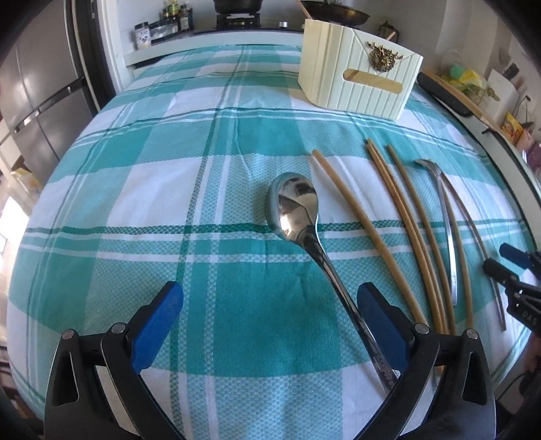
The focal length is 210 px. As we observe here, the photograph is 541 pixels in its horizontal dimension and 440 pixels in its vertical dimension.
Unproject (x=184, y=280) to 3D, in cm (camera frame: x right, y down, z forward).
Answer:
(-5.4, 3.6, 12.1)

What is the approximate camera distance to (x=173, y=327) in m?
0.105

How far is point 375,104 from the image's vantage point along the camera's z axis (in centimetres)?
23.7

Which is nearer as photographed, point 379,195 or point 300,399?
point 300,399

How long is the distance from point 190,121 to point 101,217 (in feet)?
0.497

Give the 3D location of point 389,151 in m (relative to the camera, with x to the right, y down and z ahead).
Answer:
(0.143, -0.087, 0.209)

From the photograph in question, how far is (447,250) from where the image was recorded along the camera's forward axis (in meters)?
0.140

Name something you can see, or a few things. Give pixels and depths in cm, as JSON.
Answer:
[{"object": "large steel spoon", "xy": [294, 206], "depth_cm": 13.9}, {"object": "cream utensil holder", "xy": [358, 74], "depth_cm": 20.1}, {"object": "teal checked cloth", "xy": [169, 176], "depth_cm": 16.8}]

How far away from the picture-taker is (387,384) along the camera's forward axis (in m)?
0.079

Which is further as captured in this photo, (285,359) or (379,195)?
(379,195)

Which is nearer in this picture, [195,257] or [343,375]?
[343,375]

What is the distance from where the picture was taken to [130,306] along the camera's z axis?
0.108 metres

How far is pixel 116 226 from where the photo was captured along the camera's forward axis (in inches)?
5.47

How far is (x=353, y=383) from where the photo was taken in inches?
3.50

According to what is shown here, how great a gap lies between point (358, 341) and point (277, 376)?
0.052 meters

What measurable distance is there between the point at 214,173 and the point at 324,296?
5.11 inches

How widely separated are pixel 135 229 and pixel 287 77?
352 mm

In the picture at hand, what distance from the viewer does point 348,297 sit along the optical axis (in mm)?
115
